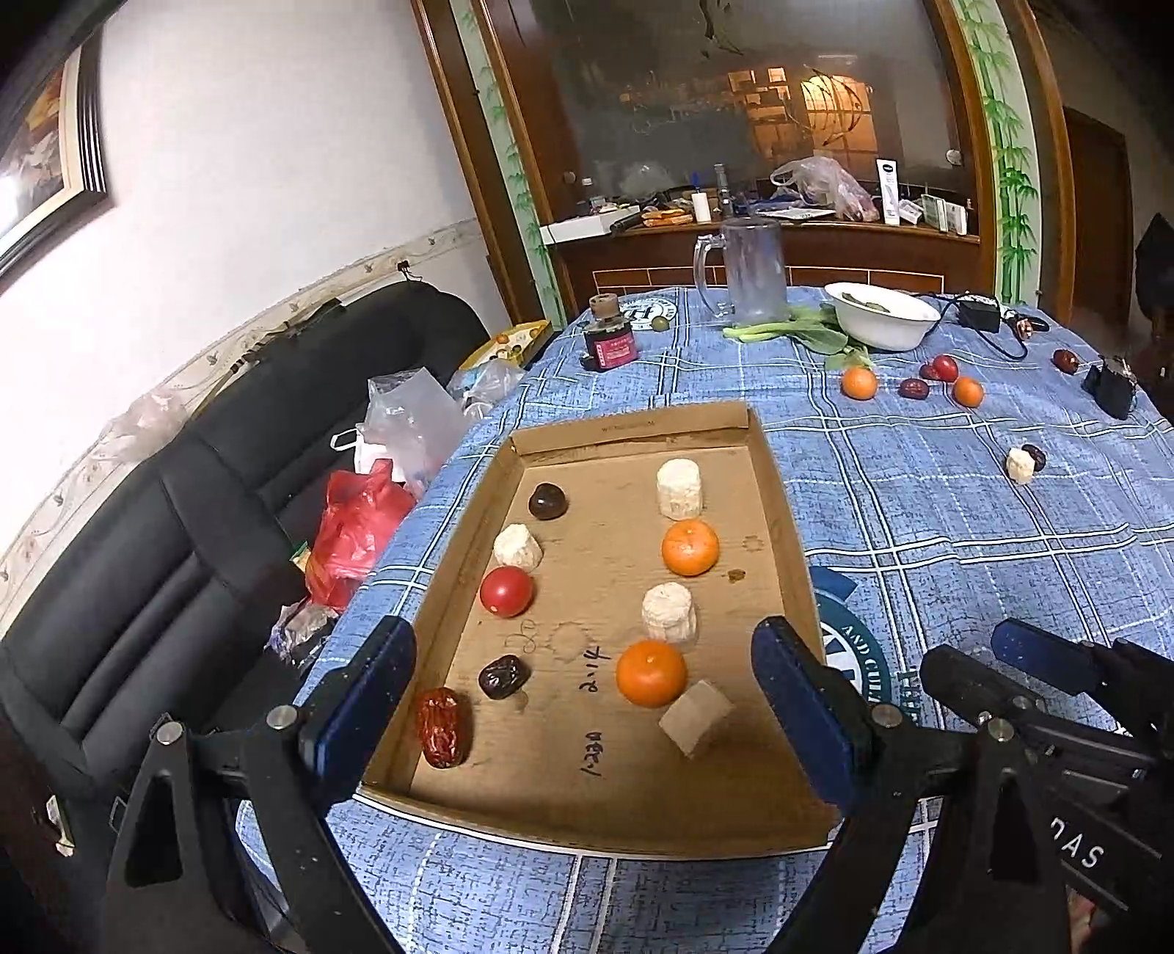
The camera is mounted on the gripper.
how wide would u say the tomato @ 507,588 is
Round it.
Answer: Edge to edge, the tomato @ 507,588 spans 0.03 meters.
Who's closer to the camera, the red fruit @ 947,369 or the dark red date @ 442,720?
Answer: Between the red fruit @ 947,369 and the dark red date @ 442,720, the one that comes first in depth is the dark red date.
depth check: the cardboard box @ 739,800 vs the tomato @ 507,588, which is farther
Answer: Comparing the tomato @ 507,588 and the cardboard box @ 739,800, the more distant object is the tomato.
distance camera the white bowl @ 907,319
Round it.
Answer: Judging by eye, the white bowl @ 907,319 is 0.36 meters from the camera.
